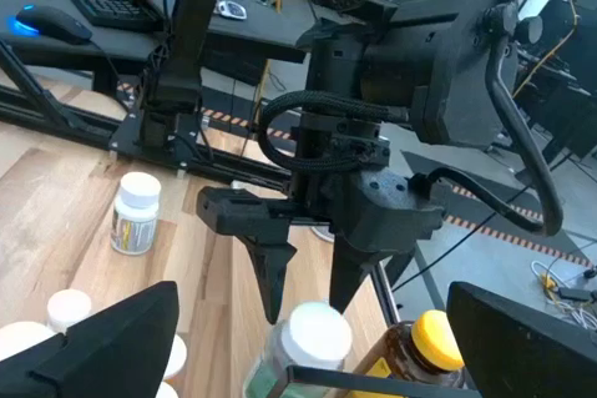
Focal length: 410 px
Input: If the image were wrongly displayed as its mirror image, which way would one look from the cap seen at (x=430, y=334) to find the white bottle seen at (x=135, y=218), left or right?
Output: Right.
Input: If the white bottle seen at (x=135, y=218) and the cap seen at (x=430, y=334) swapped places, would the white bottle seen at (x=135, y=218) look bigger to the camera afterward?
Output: Yes.
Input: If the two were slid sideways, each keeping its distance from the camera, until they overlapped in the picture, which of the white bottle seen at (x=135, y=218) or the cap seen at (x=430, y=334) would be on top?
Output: The cap.
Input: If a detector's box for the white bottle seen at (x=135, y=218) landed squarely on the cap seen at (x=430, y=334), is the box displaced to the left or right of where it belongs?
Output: Right.
